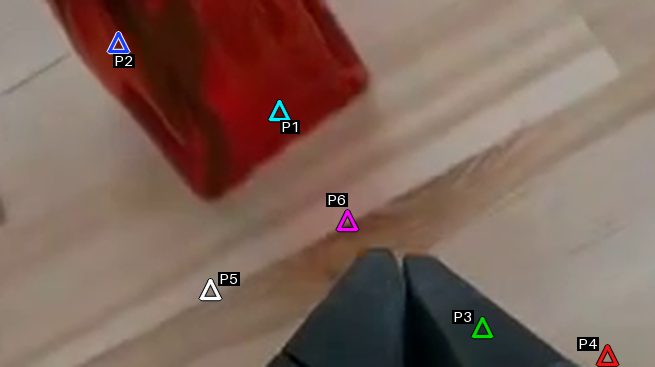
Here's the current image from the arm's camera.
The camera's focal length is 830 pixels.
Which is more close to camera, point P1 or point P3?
point P3
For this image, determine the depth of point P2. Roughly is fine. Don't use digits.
one hundred fifty-one millimetres
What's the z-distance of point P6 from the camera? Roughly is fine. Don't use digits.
one hundred ninety-six millimetres
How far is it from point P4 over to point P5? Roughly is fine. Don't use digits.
ninety-one millimetres
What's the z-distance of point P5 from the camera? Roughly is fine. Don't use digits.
one hundred ninety-eight millimetres
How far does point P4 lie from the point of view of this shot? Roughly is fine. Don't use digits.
one hundred seventy-five millimetres
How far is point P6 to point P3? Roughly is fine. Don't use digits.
one hundred fourteen millimetres
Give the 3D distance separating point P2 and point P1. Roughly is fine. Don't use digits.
fifty millimetres
